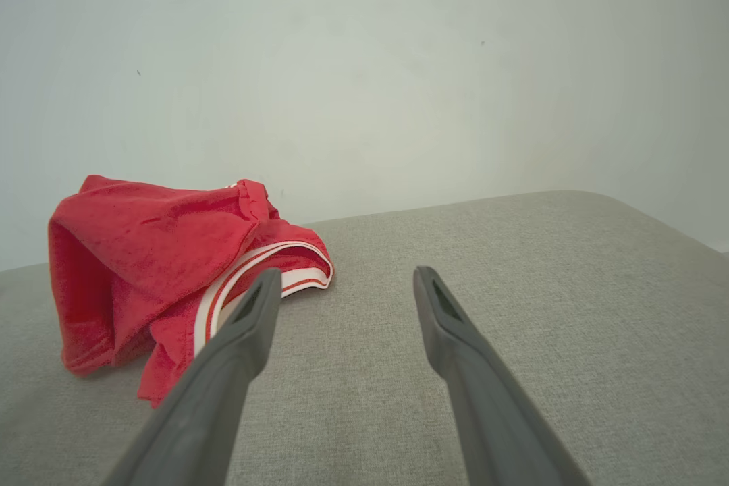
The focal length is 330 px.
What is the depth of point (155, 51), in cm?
53.0
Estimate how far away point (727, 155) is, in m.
0.592
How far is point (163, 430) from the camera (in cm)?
5.9
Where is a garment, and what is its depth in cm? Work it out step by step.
Position in the image: (161, 250)
Edges: (62, 333), (265, 191)
Apparent span = √((265 - 62)² + (333 - 191)²) = 248 px
Real span ≈ 18.9 cm
Depth = focal length · real span / apparent span = 330 · 18.9 / 248 = 25.1 cm
